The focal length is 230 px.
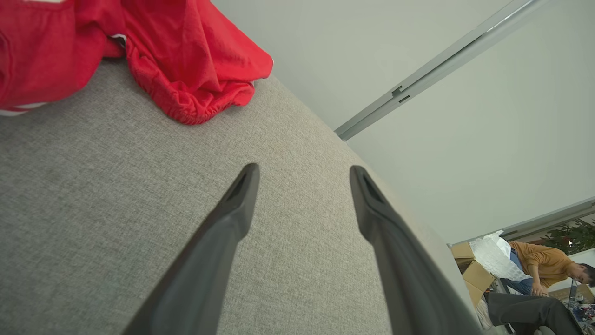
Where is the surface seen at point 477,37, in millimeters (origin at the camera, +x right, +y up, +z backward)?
(464, 319, -568)

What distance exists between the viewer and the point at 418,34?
56.6 centimetres

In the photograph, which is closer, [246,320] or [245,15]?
[246,320]

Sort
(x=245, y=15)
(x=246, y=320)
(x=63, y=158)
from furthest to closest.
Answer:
(x=245, y=15) > (x=246, y=320) > (x=63, y=158)

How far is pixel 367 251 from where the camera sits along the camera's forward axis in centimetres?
29.4

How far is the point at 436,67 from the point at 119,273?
776 millimetres

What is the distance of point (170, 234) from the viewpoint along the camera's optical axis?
146 mm

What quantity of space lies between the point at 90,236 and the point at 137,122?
0.272 feet

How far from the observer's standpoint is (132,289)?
0.121 meters

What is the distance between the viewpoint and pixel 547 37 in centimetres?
54.8

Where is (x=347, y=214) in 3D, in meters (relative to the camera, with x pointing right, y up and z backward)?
(0.065, -0.070, -0.303)

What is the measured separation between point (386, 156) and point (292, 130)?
2.116 ft

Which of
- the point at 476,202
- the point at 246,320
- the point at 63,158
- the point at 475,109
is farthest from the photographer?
the point at 476,202

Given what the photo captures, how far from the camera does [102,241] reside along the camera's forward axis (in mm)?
120

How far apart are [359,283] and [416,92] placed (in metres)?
0.619

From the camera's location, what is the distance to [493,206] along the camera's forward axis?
0.987 m

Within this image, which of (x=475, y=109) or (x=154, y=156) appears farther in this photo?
(x=475, y=109)

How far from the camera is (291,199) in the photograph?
24.1 centimetres

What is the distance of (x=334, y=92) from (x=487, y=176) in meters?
0.709

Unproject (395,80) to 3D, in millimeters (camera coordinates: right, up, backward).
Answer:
(285, 236, -661)

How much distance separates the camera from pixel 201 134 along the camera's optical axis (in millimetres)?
200

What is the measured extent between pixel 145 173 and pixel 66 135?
0.048 m

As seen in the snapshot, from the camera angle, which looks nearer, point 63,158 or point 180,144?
point 63,158
